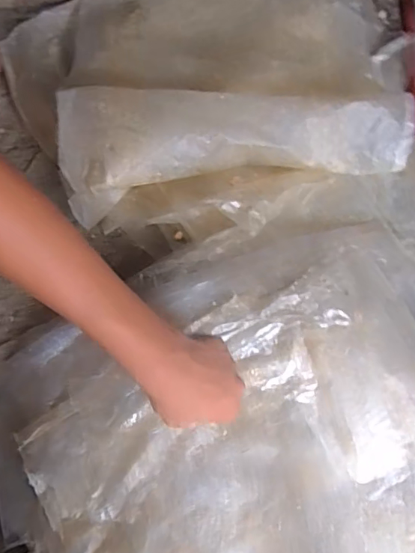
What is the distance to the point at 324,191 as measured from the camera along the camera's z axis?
57.1 centimetres

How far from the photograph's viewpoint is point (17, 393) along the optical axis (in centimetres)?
47.9

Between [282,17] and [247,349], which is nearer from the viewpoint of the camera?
[247,349]

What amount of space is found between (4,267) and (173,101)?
0.308 metres

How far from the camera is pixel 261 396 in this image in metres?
0.478

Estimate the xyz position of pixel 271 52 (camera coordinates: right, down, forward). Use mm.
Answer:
(78, -274, 639)

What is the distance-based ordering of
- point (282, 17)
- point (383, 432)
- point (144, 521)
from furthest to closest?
1. point (282, 17)
2. point (383, 432)
3. point (144, 521)

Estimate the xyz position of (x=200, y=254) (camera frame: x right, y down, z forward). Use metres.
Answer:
(-0.008, -0.022, 0.520)

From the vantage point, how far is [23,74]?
24.49 inches

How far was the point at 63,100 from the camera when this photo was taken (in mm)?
529

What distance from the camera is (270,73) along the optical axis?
0.627 m

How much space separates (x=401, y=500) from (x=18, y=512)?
0.353m

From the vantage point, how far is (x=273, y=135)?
21.17 inches

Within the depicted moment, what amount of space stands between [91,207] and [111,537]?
32.3 centimetres

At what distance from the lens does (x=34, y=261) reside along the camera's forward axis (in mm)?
308

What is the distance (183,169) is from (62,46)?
9.71 inches

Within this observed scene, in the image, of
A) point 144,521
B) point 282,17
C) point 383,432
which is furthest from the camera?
point 282,17

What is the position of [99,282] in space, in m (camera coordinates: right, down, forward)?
(-0.071, 0.005, 0.332)

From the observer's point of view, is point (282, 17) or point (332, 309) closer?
point (332, 309)

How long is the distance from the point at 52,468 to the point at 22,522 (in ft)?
0.183

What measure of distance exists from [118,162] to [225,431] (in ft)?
0.950

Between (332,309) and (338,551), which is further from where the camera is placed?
(332,309)

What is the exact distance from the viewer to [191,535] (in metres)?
0.425
